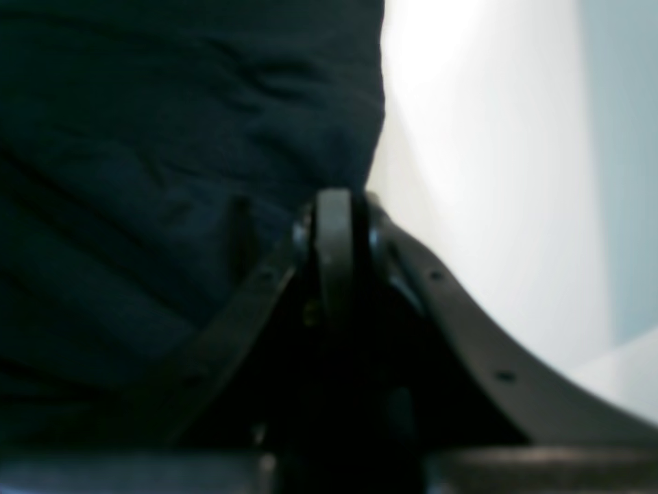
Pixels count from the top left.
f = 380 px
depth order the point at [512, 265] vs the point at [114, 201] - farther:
the point at [512, 265]
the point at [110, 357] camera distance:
11.0 centimetres
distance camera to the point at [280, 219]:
12.8 centimetres
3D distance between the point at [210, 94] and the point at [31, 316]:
9.2 centimetres
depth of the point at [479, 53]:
18.6 centimetres
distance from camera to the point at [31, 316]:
11.2 centimetres
